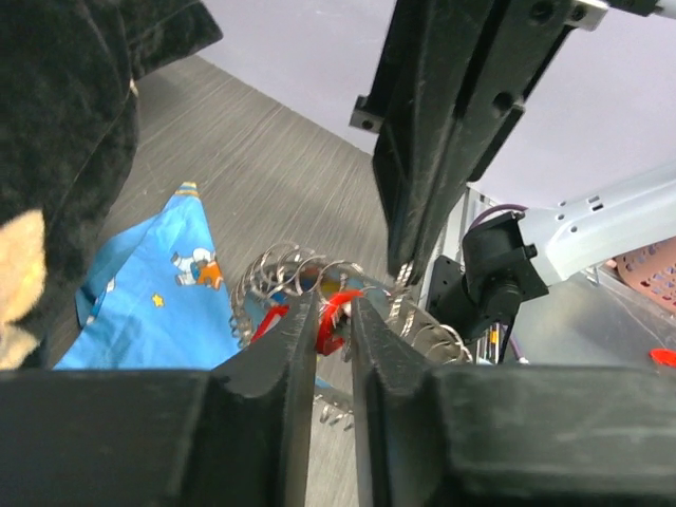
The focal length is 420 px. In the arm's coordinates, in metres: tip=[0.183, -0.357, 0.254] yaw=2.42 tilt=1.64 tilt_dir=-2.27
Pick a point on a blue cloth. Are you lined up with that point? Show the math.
Blue cloth: at (151, 301)
Spot straight below the gripper: (220, 478)
Offset right in the image ≈ -0.084 m
Offset up in the image ≈ 0.114 m
Image right, in the arm's axes = (cos(yaw), sin(yaw)) = (cos(2.42), sin(2.42)) = (-0.751, 0.661)
Image up, in the arm's axes = (-sin(yaw), cos(yaw)) = (-0.661, -0.751)
Move = offset right × image right + offset up × image up = -0.084 × (-0.751, 0.661) + 0.114 × (-0.661, -0.751) = (-0.012, -0.141) m
New position = tip + move = (0.183, -0.357) + (-0.012, -0.141) = (0.171, -0.498) m
Length of the move = √((-0.012)² + (-0.141)²) = 0.142 m
Lined up (within 0.02 m)? 0.142 ≥ 0.02, so no
